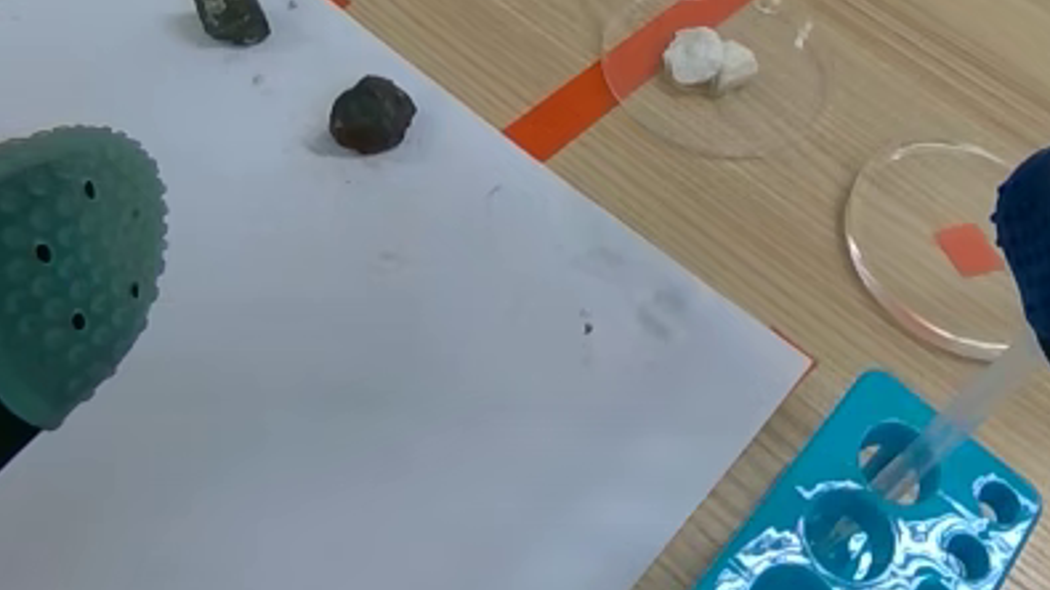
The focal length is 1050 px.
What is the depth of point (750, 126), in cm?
38.8
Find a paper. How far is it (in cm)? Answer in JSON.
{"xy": [418, 410], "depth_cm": 29.2}
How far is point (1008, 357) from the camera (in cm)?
20.1
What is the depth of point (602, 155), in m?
0.365
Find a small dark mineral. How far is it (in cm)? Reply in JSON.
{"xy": [373, 118], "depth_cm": 33.6}
